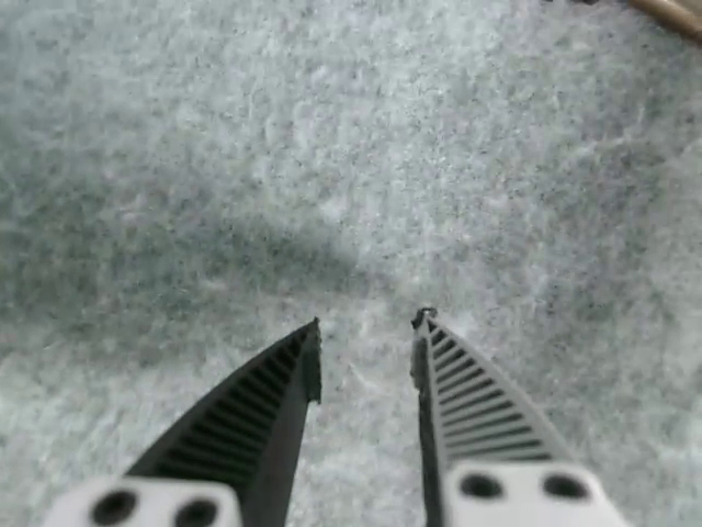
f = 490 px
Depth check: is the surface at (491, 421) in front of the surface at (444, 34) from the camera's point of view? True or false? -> true
